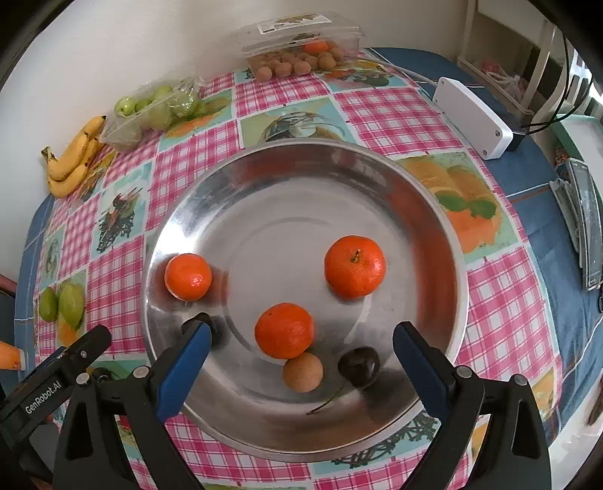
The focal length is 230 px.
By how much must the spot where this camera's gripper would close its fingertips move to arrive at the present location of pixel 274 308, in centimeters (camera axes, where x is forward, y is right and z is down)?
(1.2, -1.7, -0.6)

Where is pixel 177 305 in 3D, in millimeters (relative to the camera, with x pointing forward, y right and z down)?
(167, -100, 38)

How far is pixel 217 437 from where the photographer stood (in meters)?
0.11

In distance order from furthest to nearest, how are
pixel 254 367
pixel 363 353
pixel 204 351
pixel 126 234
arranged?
1. pixel 126 234
2. pixel 254 367
3. pixel 363 353
4. pixel 204 351

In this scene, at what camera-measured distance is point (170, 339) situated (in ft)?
0.49

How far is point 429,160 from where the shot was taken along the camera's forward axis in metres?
0.19

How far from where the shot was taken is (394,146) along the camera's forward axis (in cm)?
20.2

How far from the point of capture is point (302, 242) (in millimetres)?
181

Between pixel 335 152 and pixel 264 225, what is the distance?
8.5 cm

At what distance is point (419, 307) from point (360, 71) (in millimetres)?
345

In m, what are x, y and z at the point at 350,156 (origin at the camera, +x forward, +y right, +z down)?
(0.170, 0.040, -0.082)

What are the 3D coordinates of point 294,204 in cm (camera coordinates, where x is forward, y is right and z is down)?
(19.1, -0.5, -4.6)

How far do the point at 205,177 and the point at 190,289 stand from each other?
94 millimetres

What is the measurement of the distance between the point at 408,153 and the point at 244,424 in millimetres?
272

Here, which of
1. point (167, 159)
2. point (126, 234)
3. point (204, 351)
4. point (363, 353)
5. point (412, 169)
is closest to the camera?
point (204, 351)

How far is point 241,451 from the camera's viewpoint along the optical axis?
10.4 cm

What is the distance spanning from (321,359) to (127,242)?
9.44 inches

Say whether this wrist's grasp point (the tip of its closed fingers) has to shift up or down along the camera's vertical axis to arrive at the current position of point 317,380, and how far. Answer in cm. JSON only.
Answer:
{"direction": "down", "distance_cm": 3.9}

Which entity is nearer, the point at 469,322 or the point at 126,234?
the point at 469,322

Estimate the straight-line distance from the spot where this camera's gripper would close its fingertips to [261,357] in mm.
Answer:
52

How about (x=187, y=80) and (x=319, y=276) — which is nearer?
(x=319, y=276)

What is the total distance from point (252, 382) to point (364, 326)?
0.297ft

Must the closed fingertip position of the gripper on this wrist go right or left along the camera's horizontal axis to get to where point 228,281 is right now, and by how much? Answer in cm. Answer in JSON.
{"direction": "left", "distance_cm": 5.8}

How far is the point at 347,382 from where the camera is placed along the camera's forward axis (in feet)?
0.46

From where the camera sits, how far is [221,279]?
179mm

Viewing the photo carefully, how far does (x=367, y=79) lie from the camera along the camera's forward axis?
9.65 inches

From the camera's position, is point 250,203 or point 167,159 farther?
point 167,159
